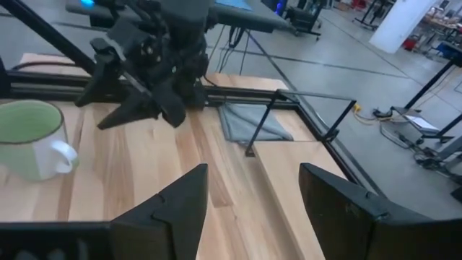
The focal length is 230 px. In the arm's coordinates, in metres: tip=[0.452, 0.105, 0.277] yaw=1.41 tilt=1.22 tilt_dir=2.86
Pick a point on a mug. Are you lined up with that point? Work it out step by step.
Mug: pixel (37, 154)
Where the gripper would land if lowered vertically: below the image
Error right in the image: about -0.212 m
Error up in the image: about 0.142 m
Image right, in the arm's axes = (cos(yaw), sin(yaw)) = (cos(1.41), sin(1.41)) = (0.160, 0.987)
Image up, in the arm's axes = (-sin(yaw), cos(yaw)) = (-0.987, 0.160)
Move = error right * image right + error up * image up = -0.212 * (0.160, 0.987) + 0.142 * (-0.987, 0.160) = (-0.174, -0.187) m
New position = tip + move = (0.452, 0.105) + (-0.174, -0.187) = (0.278, -0.082) m
Length of the move = sqrt((-0.174)^2 + (-0.187)^2) = 0.255 m
Lined up (within 0.02 m)? 0.255 >= 0.02, so no
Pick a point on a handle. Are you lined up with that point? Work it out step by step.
Handle: pixel (66, 166)
Where the gripper would land if lowered vertically: below the image
Error right in the image: about -0.186 m
Error up in the image: about 0.153 m
Image right, in the arm's axes = (cos(yaw), sin(yaw)) = (cos(1.41), sin(1.41)) = (0.160, 0.987)
Image up, in the arm's axes = (-sin(yaw), cos(yaw)) = (-0.987, 0.160)
Move = error right * image right + error up * image up = -0.186 * (0.160, 0.987) + 0.153 * (-0.987, 0.160) = (-0.181, -0.159) m
New position = tip + move = (0.452, 0.105) + (-0.181, -0.159) = (0.271, -0.054) m
Length of the move = sqrt((-0.181)^2 + (-0.159)^2) = 0.241 m
Lined up (within 0.02 m)? 0.241 >= 0.02, so no
